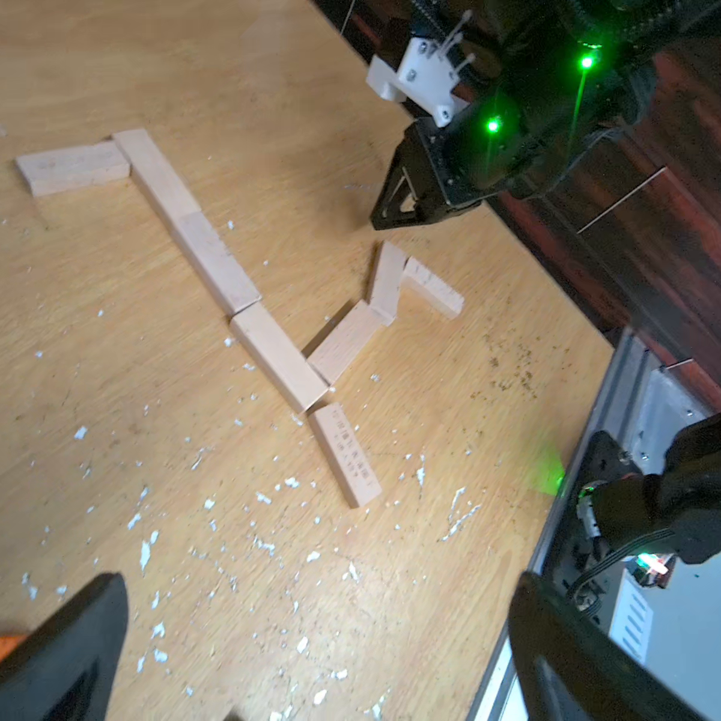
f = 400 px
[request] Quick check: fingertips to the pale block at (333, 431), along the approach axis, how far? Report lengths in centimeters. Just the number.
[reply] 19.9
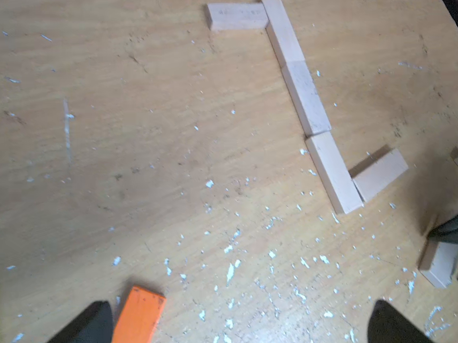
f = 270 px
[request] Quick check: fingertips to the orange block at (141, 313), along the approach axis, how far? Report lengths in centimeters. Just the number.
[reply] 7.4
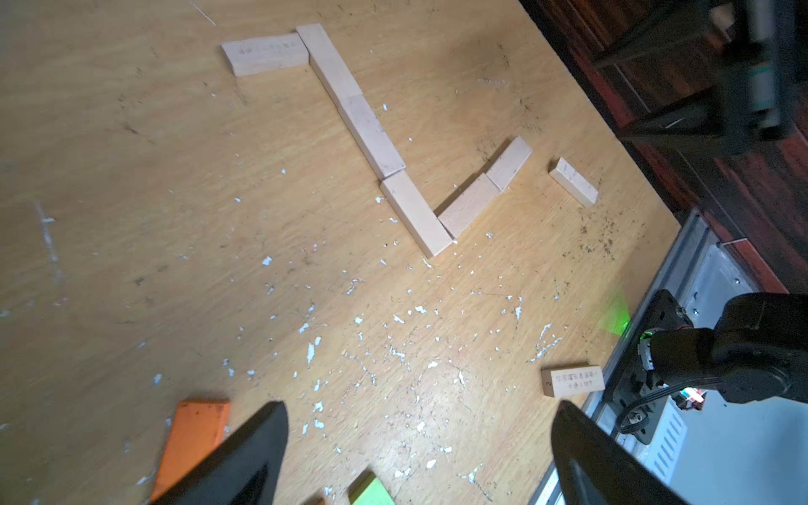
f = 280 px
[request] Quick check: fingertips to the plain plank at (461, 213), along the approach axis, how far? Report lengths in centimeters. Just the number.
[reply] 23.8
